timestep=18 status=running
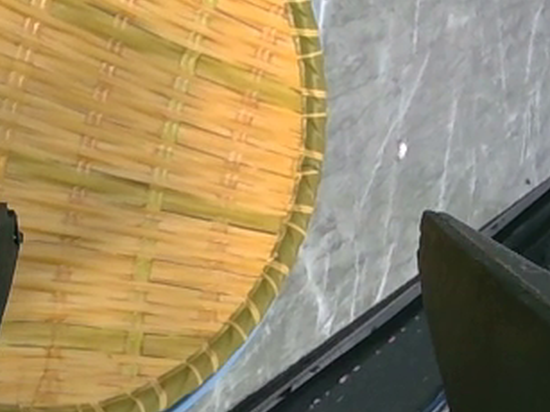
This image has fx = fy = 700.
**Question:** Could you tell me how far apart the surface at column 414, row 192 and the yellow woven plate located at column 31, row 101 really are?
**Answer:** Around 23.8 cm.

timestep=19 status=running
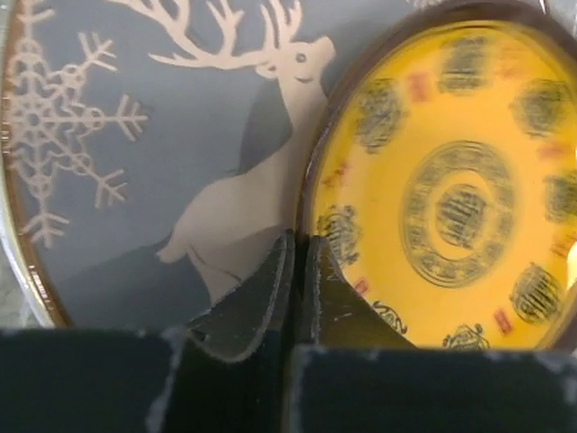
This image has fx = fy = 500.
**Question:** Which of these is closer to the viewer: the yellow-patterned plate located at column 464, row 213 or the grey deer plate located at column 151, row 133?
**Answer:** The grey deer plate is closer.

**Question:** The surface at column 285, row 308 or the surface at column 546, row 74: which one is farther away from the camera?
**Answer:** The more distant is the surface at column 546, row 74.

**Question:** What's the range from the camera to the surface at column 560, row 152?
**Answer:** The camera is 19.1 cm from the surface at column 560, row 152.

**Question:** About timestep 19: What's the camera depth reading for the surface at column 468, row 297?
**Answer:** The surface at column 468, row 297 sits about 18.5 cm away.

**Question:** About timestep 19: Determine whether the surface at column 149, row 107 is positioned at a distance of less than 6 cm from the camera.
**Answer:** no

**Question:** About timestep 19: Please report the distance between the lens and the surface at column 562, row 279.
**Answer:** 19.7 cm.

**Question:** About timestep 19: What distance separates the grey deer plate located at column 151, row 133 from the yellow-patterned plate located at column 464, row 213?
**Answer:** About 11.3 cm.

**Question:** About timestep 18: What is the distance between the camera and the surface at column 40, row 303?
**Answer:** About 19.2 cm.

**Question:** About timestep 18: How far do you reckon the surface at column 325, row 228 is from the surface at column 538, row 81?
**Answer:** Just about 23.5 cm.

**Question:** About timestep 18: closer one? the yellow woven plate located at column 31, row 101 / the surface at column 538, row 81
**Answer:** I'd say the yellow woven plate located at column 31, row 101.

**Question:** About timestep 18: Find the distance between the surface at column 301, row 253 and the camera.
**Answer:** The depth is 31.4 cm.

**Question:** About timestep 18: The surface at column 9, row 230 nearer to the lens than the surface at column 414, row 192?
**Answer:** yes

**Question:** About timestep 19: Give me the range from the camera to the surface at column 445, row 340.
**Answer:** 18.4 cm, roughly.

